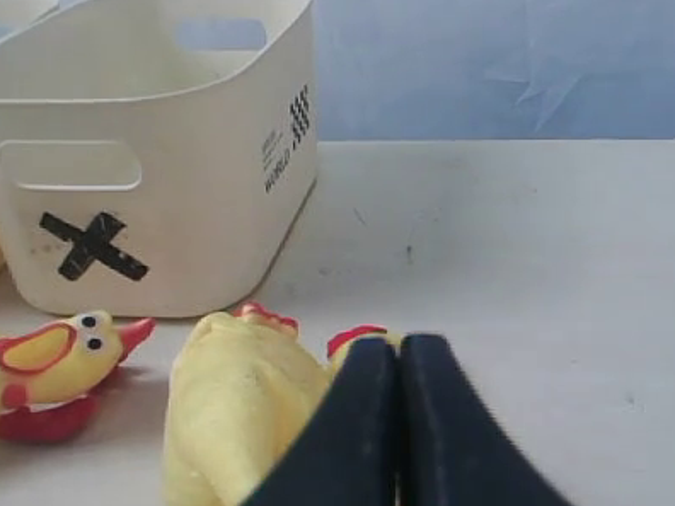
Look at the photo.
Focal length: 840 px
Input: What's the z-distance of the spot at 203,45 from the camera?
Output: 0.682 meters
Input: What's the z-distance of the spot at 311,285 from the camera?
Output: 0.530 meters
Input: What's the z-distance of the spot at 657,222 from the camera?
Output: 0.553 meters
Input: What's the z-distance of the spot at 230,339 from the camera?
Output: 0.366 meters
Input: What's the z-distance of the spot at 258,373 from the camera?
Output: 0.329 meters
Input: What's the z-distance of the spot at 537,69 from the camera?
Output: 0.761 meters
